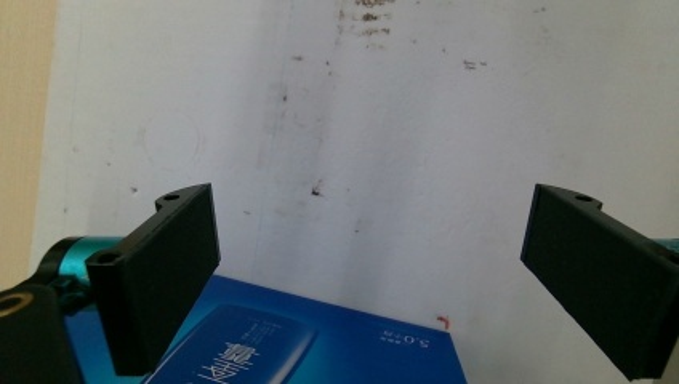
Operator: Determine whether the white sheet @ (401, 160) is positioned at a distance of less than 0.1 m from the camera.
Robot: No
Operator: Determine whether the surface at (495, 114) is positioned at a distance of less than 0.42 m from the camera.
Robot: Yes
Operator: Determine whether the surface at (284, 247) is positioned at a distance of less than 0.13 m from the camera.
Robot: No
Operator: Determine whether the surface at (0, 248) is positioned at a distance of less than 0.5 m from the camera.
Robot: Yes
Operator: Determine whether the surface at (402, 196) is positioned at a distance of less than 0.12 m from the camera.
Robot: No
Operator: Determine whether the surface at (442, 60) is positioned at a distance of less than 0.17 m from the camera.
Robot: No
